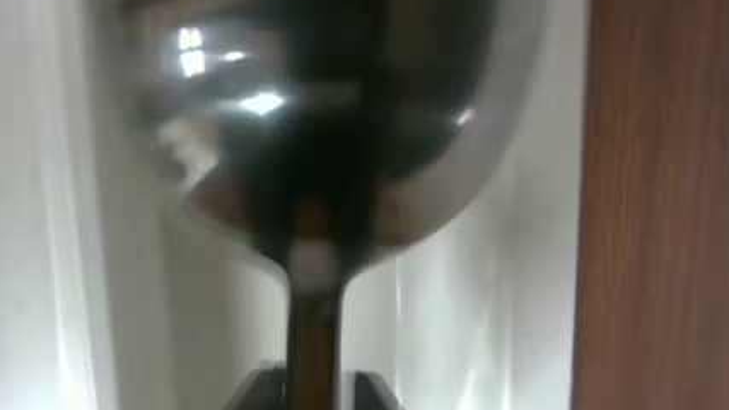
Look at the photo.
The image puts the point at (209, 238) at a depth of sixteen centimetres.
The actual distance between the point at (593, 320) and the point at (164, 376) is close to sixteen centimetres.
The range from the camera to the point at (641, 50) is twenty-two centimetres.
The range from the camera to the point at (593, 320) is twenty-three centimetres.
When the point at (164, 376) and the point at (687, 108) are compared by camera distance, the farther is the point at (687, 108).
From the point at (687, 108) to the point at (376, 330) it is sixteen centimetres.
